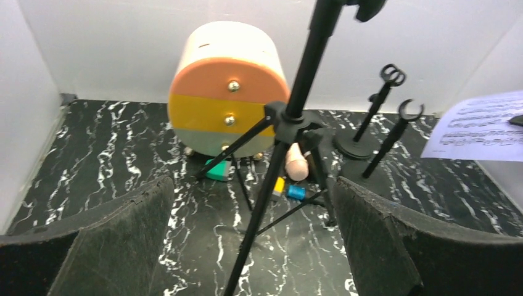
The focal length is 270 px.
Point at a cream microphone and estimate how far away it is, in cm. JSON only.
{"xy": [296, 164], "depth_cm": 58.9}
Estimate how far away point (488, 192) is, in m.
0.691
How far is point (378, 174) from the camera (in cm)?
66.8
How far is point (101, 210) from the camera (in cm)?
9.5
